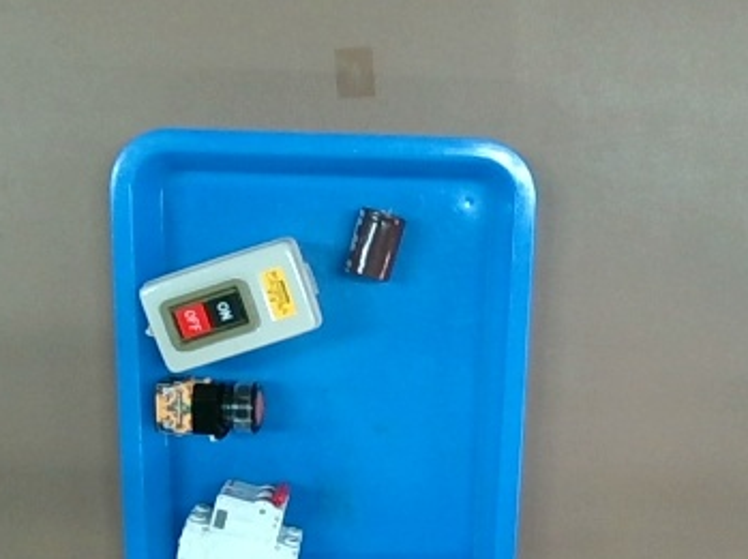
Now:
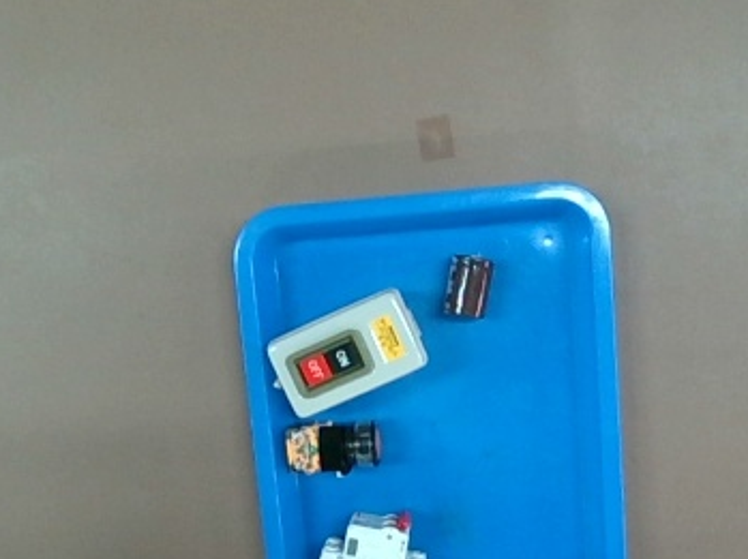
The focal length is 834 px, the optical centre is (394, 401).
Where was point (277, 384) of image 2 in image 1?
[149, 332]
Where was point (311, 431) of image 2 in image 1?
[185, 388]
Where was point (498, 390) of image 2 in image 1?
[397, 362]
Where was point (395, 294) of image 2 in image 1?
[291, 245]
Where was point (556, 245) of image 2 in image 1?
[476, 209]
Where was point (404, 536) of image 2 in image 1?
[278, 511]
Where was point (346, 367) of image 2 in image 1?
[228, 321]
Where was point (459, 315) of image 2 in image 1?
[361, 276]
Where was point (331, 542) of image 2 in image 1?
[197, 511]
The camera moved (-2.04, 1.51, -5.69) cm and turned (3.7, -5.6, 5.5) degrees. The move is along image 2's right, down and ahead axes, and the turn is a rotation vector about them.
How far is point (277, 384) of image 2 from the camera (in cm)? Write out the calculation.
Match in image 1: (149, 332)
Lens distortion: small
Without the rotation = (149, 332) rotated by (-3.7, 5.6, -5.5) degrees = (233, 406)
Shift in x = 233 - 277 = -44 px
Pixels from centre = 233 - 394 = -161 px
Depth = (focal length * move right - pixels from centre * move ahead) / shift = (834 * (-2.04) - (-161) * (-5.69)) / (-44) = (-1701.36 - 916.09) / (-44) = -2617.45 / (-44) = 59.5 cm
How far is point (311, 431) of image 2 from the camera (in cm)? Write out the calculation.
Match in image 1: (185, 388)
Lens distortion: small
Without the rotation = (185, 388) rotated by (-3.7, 5.6, -5.5) degrees = (272, 457)
Shift in x = 272 - 311 = -39 px
Pixels from centre = 272 - 394 = -122 px
Depth = (focal length * move right - pixels from centre * move ahead) / shift = (834 * (-2.04) - (-122) * (-5.69)) / (-39) = (-1701.36 - 694.18) / (-39) = -2395.54 / (-39) = 61.4 cm
